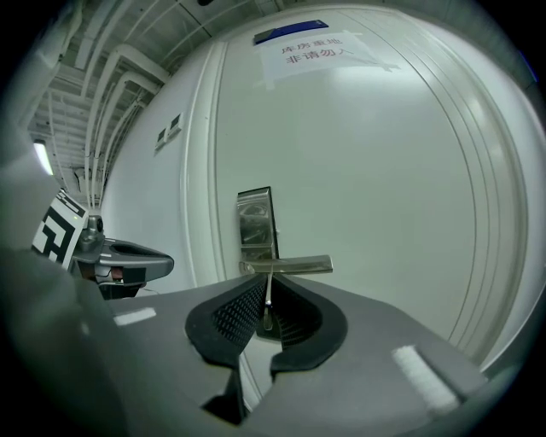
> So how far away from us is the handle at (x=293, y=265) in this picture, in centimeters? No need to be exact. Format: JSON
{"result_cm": 16}
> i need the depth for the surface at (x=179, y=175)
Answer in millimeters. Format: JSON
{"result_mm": 322}
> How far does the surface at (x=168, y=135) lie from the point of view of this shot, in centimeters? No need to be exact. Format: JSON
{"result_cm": 36}
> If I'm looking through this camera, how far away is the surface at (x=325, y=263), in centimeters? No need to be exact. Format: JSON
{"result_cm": 14}
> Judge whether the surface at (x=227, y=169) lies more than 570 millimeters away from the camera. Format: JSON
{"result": false}
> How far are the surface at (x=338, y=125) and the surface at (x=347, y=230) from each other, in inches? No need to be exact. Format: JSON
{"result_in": 7}
